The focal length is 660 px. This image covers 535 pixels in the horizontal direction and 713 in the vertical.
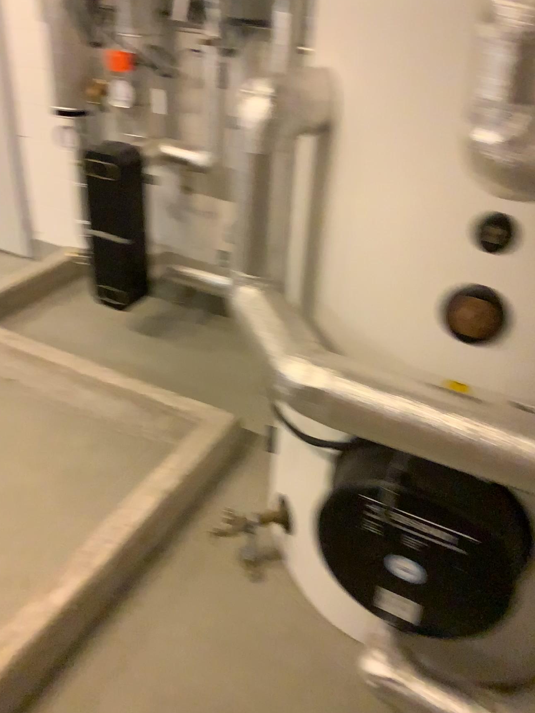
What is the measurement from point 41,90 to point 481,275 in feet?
7.95

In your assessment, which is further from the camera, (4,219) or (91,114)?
(4,219)

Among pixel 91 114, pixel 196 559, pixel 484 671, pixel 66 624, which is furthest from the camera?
pixel 91 114

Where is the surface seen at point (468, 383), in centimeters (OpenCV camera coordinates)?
(35, 5, 116)

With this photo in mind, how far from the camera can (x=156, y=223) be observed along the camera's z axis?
8.80 feet

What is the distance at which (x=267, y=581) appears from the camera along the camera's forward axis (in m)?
1.70

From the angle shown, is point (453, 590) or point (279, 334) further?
point (453, 590)

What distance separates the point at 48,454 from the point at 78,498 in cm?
23

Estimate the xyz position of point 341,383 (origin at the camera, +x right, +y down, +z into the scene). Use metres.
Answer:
(0.12, 0.04, 1.03)

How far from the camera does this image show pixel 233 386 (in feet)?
7.94

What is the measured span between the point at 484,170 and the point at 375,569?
756mm

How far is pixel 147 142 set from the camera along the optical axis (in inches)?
98.1

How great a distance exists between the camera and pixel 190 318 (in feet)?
9.43

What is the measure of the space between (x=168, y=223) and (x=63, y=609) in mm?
1622

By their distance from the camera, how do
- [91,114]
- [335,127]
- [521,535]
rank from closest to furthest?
[335,127]
[521,535]
[91,114]

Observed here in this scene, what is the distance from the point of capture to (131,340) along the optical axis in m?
2.64

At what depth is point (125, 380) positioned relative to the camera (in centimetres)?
222

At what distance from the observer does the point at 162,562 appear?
175cm

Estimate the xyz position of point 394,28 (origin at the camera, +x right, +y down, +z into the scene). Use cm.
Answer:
(19, -49, 96)

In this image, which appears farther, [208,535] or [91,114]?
[91,114]

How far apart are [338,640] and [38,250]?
2.37 metres

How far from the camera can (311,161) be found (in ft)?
3.71

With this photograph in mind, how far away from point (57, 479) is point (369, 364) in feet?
4.04
